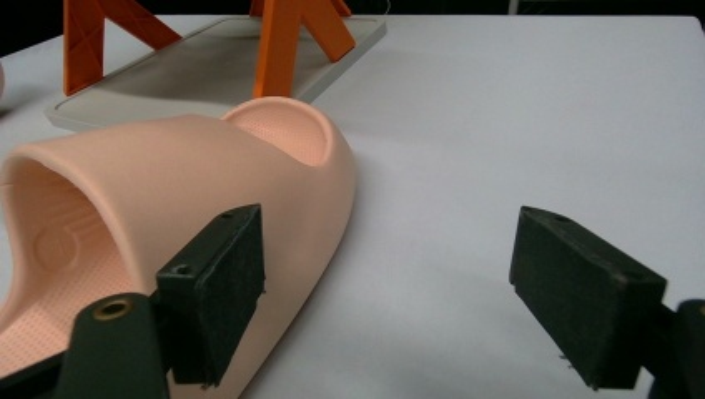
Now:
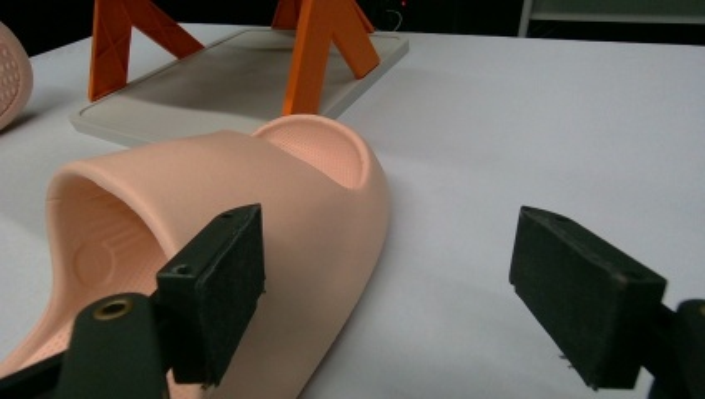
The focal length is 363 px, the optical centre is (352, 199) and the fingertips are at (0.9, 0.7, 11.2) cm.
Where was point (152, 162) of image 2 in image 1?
[104, 143]
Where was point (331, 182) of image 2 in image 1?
[294, 161]
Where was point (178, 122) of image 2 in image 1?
[154, 112]
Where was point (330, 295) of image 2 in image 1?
[289, 271]
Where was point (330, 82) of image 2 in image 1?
[304, 66]
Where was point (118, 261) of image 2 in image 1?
[83, 246]
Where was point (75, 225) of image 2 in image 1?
[33, 210]
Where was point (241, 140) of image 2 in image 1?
[201, 122]
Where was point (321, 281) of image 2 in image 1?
[280, 258]
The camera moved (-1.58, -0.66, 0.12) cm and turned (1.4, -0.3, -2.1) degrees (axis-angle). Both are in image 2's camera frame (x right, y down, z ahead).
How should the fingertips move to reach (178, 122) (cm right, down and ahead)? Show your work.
Match in image 1: (154, 112)
Lens distortion: small, but the parallax is too slight for a reliable depth
Depth ≈ 29.7 cm
Right of the camera = (x − centre x) × depth ÷ focal length = (178 − 352) × 29.7 ÷ 363 = -14.2 cm
Down from the camera = (y − centre y) × depth ÷ focal length = (122 − 199) × 29.7 ÷ 363 = -6.3 cm
Offset = (right, down, depth) − fingertips = (-14.2, -6.3, 29.7) − (0.9, 0.7, 11.2) = (-15.1, -7.0, 18.5) cm
Between the fingers? no
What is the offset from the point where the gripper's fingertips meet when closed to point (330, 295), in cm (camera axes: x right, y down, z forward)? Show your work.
Match in image 1: (289, 271)
Lens distortion: small
With the camera's turn undone = (289, 271) rotated by (-1.4, 0.3, 2.1) degrees = (288, 278)
Shift in x = 288 − 330 = -42 px
Pixels from centre = 288 − 352 = -64 px
Depth = (focal length × move right − pixels from centre × move ahead) ÷ shift = (363 × (-1.58) − (-64) × 0.12) ÷ (-42) = (-573.54 − (-7.68)) ÷ (-42) = -565.86 ÷ (-42) = 13.5 cm
Right of the camera = (x − centre x) × depth ÷ focal length = (330 − 352) × 13.5 ÷ 363 = -0.8 cm
Down from the camera = (y − centre y) × depth ÷ focal length = (295 − 199) × 13.5 ÷ 363 = 3.6 cm
Offset = (right, down, depth) − fingertips = (-0.8, 3.6, 13.5) − (0.9, 0.7, 11.2) = (-1.7, 2.9, 2.3) cm
Between the fingers? no
